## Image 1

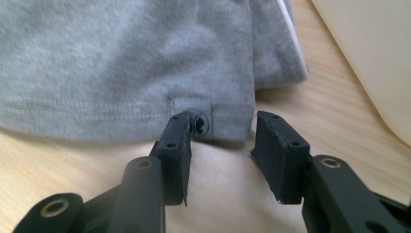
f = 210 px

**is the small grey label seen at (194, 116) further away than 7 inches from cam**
no

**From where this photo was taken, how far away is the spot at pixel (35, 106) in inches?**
3.5 inches

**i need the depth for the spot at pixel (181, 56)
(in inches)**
3.7 inches

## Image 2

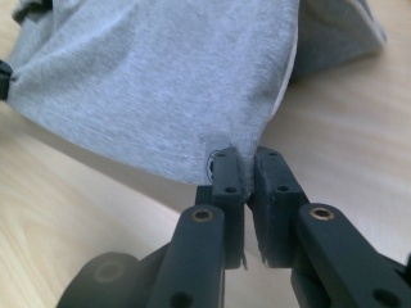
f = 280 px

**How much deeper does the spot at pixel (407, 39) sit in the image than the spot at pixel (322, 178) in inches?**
1.2 inches

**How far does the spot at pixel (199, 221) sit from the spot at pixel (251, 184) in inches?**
1.4 inches

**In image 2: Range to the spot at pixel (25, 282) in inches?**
6.7 inches

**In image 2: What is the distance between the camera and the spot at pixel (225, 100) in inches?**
5.4 inches

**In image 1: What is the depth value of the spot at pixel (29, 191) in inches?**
4.0 inches

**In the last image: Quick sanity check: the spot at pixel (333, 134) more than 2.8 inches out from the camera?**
yes

